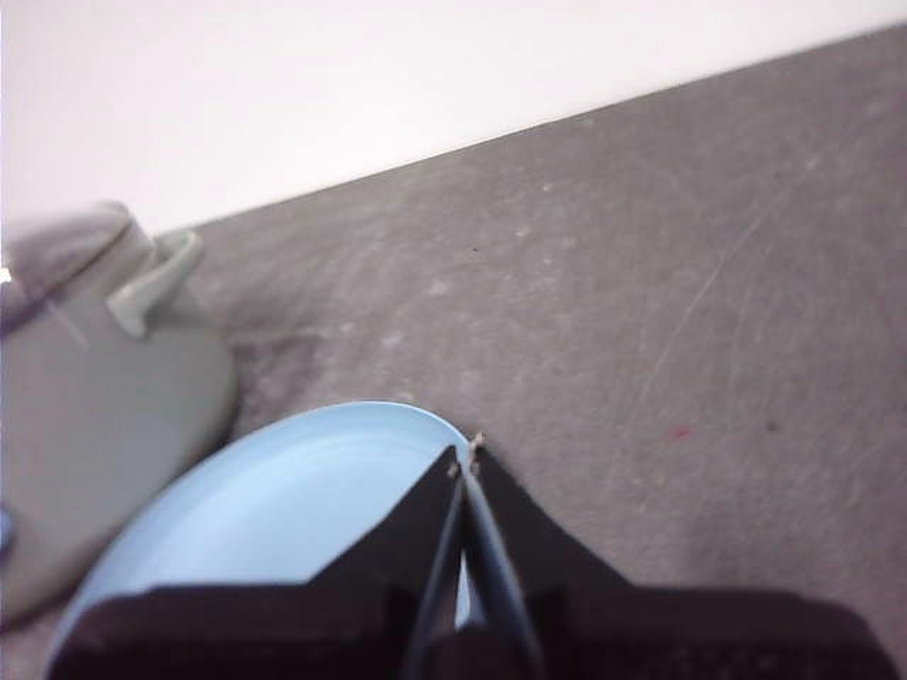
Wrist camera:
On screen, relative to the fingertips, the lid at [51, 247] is higher.
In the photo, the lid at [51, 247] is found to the left of the gripper.
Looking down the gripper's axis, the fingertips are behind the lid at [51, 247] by 310 mm.
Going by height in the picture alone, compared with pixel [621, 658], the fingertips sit higher.
